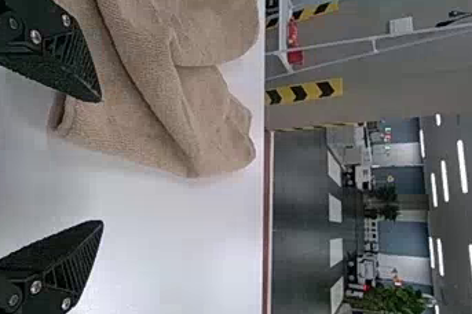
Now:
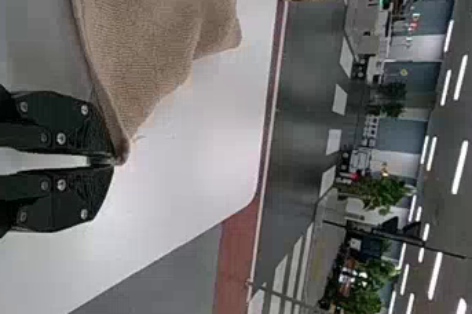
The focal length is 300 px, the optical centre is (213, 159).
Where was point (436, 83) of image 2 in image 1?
[424, 185]
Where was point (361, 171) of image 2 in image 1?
[371, 281]
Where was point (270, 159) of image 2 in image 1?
[272, 281]
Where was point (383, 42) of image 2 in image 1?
[364, 152]
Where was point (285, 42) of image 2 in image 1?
[275, 164]
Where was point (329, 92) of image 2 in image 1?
[323, 200]
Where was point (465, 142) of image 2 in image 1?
[471, 246]
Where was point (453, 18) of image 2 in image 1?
[422, 128]
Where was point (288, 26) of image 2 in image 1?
[276, 150]
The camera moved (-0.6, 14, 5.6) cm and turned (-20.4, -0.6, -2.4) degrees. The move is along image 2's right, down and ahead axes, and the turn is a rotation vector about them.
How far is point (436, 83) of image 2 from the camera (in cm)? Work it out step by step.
In image 1: (424, 185)
Lens distortion: small
Corrected for the turn = (424, 185) rotated by (20.4, 0.6, 2.4) degrees = (436, 85)
Shift in y = 85 - 83 = 2 px, too small to triangulate
Estimated depth ≈ 1124.1 cm
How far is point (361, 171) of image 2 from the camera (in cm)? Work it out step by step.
In image 1: (371, 281)
Lens distortion: small
Corrected for the turn = (371, 281) rotated by (20.4, 0.6, 2.4) degrees = (360, 174)
Shift in y = 174 - 171 = 3 px, too small to triangulate
Estimated depth ≈ 875.0 cm
